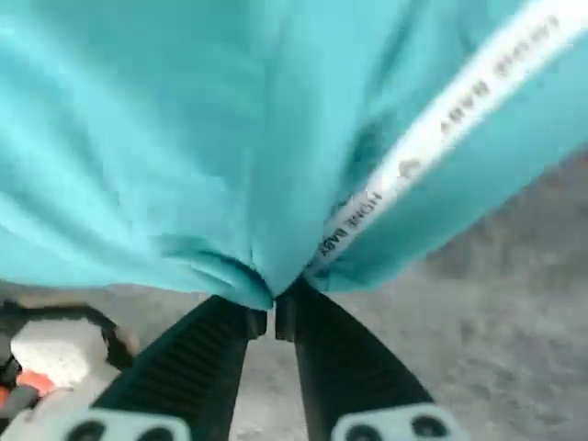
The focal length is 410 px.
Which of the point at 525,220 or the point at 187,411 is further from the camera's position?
the point at 525,220

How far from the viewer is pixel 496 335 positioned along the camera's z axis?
141mm

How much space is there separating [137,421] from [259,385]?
0.473ft

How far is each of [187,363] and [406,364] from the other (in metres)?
0.102

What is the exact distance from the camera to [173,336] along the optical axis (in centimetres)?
9.9

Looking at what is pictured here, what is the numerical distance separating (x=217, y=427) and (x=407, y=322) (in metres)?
0.084

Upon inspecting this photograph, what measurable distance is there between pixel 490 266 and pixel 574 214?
2.7cm

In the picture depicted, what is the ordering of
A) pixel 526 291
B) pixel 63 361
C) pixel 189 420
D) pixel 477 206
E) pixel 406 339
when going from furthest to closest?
pixel 63 361
pixel 406 339
pixel 526 291
pixel 477 206
pixel 189 420

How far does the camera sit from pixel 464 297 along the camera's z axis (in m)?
0.133

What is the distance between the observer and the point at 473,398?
16.9cm

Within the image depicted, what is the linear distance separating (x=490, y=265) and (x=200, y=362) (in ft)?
0.279

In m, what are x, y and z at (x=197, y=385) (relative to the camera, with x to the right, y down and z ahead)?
(-0.022, 0.035, 0.088)

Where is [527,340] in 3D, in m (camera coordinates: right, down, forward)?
(0.075, 0.040, 0.139)

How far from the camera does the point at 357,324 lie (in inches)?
4.24

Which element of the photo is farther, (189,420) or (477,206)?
(477,206)

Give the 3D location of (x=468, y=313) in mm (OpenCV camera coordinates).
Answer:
(55, 31, 138)

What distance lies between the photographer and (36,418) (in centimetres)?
22.8

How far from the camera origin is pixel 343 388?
0.088m

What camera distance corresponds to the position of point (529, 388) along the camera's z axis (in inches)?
6.11

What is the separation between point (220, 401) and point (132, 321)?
0.430 ft

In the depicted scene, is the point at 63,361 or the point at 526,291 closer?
the point at 526,291

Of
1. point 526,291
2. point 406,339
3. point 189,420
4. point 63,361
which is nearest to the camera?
point 189,420

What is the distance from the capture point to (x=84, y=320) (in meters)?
0.211
